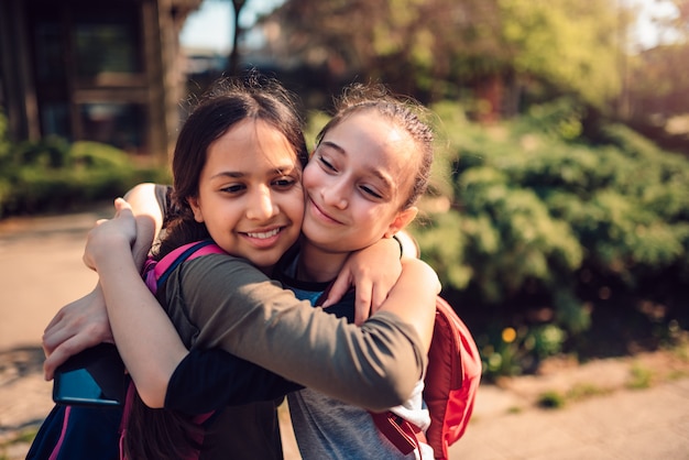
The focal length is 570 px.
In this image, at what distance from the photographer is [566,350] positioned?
4.63 m

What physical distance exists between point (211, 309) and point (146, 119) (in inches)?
641

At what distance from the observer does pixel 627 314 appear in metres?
5.18

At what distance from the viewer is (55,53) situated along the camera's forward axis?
1551cm

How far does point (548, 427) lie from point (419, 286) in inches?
106

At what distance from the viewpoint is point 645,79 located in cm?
1284

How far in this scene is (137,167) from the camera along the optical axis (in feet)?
43.9

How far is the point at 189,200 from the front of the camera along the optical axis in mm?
1481

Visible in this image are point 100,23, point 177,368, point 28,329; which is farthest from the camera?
point 100,23

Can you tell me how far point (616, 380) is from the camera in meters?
4.20

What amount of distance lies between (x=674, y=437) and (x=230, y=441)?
310 cm

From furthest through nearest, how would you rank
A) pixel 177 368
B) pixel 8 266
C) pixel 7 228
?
pixel 7 228 > pixel 8 266 > pixel 177 368

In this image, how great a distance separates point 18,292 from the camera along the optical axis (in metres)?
5.82

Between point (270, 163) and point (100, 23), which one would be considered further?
point (100, 23)

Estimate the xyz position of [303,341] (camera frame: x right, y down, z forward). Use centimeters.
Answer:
(-8, 22, 112)

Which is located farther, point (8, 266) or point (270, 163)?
point (8, 266)

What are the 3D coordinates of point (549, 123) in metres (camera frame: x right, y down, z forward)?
(2.16, -1.12, 6.04)

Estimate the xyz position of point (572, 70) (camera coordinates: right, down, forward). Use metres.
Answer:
(7.85, -5.47, 19.73)

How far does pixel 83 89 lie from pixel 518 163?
46.3ft

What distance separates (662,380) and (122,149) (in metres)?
15.2

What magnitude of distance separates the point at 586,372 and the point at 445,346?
3.31 meters

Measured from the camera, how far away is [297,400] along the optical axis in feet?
4.94

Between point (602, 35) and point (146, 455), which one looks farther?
point (602, 35)
